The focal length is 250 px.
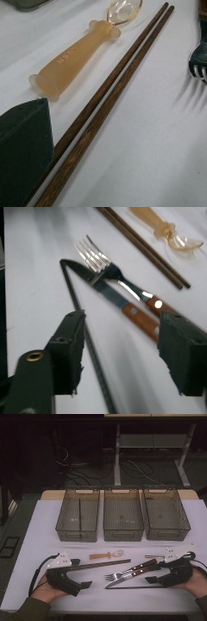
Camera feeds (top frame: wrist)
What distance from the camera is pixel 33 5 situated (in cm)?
21.5

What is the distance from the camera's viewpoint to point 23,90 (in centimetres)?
16.8

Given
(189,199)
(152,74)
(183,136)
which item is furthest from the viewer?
(152,74)

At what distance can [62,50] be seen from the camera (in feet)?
0.63

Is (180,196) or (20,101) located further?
(20,101)

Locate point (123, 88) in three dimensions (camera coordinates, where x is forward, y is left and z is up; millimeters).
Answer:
(169, -14, 10)

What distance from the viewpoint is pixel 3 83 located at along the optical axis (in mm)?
171

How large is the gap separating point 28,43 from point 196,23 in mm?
149

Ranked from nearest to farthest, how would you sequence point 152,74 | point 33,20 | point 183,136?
1. point 183,136
2. point 152,74
3. point 33,20

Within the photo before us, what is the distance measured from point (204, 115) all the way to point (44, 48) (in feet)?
0.41

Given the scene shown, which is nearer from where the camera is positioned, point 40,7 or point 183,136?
point 183,136

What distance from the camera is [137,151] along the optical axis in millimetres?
142

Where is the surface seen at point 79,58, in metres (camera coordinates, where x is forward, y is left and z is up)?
(0.169, 0.016, 0.031)

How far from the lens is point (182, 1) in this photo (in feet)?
0.79

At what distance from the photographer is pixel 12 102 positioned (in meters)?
0.16

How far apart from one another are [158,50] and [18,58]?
105mm

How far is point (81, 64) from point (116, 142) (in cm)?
6.0

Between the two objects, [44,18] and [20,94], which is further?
[44,18]

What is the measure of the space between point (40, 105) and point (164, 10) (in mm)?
190

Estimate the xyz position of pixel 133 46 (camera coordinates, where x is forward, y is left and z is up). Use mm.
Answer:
(194, -24, 46)

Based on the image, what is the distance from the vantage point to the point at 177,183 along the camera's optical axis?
0.13 m

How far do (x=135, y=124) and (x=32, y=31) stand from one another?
0.12 metres

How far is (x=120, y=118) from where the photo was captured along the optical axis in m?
0.16
